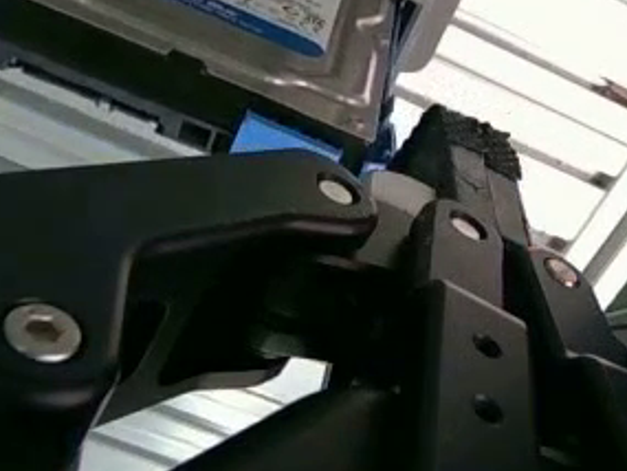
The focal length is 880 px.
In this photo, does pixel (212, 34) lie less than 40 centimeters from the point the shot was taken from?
Yes
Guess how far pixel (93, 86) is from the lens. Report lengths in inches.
The depth is 8.9 inches.
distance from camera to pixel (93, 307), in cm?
7.9 centimeters, roughly.
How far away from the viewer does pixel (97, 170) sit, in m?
It's roughly 0.096 meters from the lens.
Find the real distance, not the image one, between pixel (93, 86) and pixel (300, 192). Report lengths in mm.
Estimated: 132 millimeters.
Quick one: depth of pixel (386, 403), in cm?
Maybe 8.9 centimeters.
